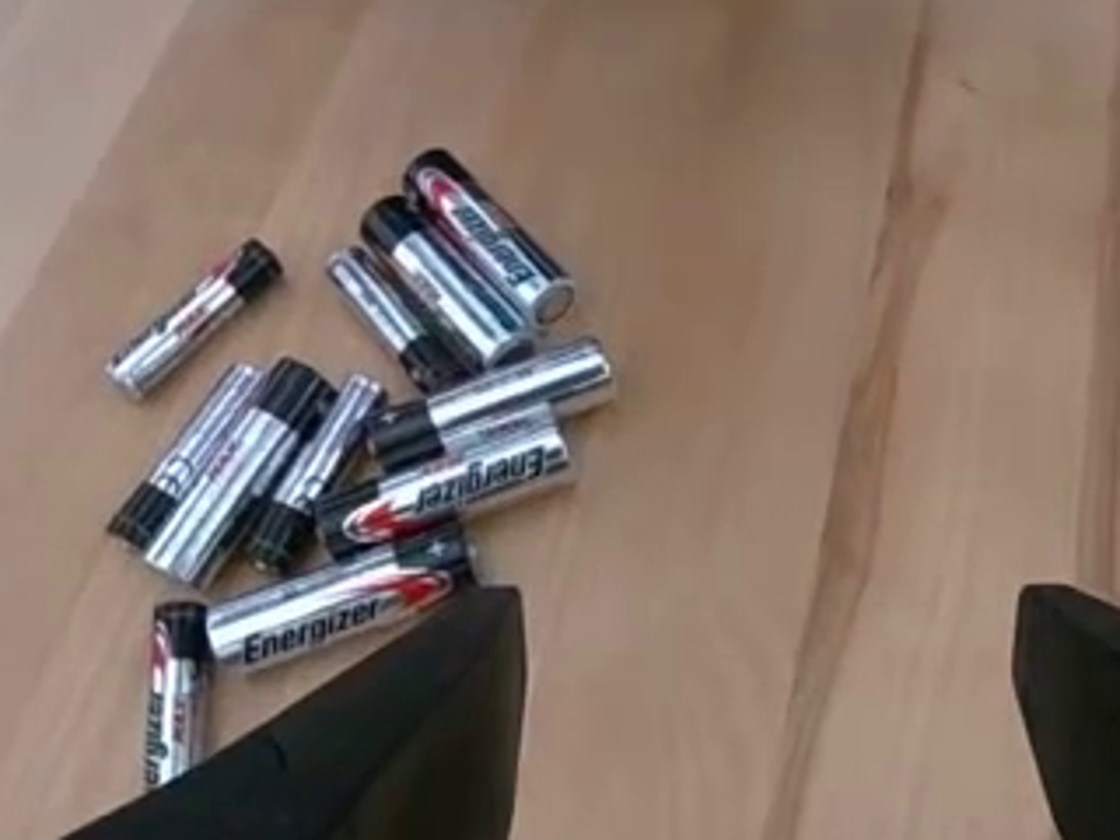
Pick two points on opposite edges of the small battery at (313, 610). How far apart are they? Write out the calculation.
True size ~ 5.1 cm
Edge pixels: (211, 644), (473, 557)
Apparent size = sqrt((473 - 211)**2 + (644 - 557)**2) = 276 px
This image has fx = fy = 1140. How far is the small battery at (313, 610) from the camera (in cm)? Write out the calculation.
Depth = focal length * true size / apparent size = 1140 * 5.1 / 276 = 21.1 cm
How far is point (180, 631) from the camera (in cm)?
21.2
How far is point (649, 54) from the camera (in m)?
0.284
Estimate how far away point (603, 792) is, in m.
0.202
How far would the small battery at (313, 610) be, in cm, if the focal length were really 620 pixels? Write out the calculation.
Depth = focal length * true size / apparent size = 620 * 5.1 / 276 = 11.5 cm
